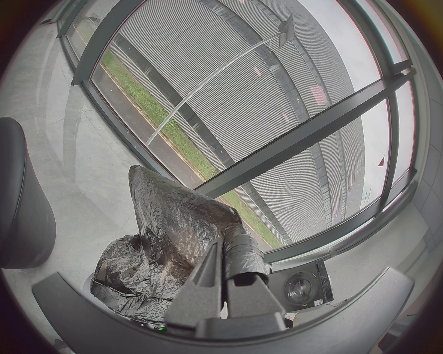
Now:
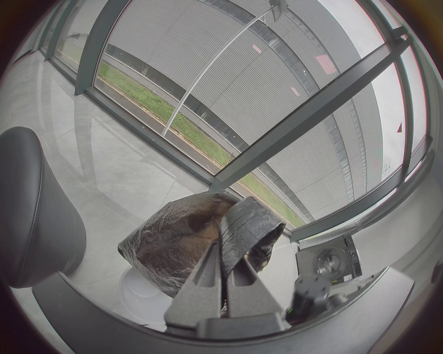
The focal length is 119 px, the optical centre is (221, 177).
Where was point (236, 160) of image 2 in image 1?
[220, 175]
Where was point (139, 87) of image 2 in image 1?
[138, 86]
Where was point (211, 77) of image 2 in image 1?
[208, 90]
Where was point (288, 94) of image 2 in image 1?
[279, 119]
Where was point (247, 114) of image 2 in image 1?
[236, 133]
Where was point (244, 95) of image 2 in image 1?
[237, 113]
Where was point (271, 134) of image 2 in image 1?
[257, 156]
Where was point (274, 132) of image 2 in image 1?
[260, 154]
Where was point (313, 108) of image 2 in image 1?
[302, 136]
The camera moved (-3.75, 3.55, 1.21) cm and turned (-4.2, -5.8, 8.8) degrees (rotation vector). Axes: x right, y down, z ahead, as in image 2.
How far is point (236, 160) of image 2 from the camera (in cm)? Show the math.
In image 1: (220, 175)
Lens distortion: small
Without the rotation = (220, 175) rotated by (4.2, 5.8, -8.8) degrees = (231, 165)
Shift in x = 231 - 236 = -5 px, too small to triangulate
Depth by eye ≈ 85.4 cm
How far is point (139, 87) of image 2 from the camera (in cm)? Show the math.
In image 1: (138, 86)
Lens distortion: too large to triangulate
Depth by eye ≈ 58.1 cm
